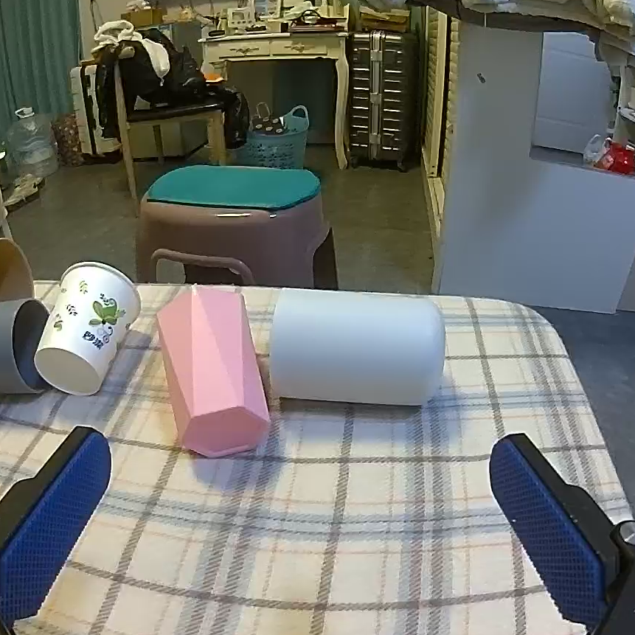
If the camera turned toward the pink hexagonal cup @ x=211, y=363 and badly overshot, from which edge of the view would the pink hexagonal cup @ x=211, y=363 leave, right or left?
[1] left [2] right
[2] right
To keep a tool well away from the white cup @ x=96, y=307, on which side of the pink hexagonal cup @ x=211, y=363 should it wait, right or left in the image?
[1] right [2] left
[1] right
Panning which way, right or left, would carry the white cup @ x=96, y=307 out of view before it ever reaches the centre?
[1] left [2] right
[2] right
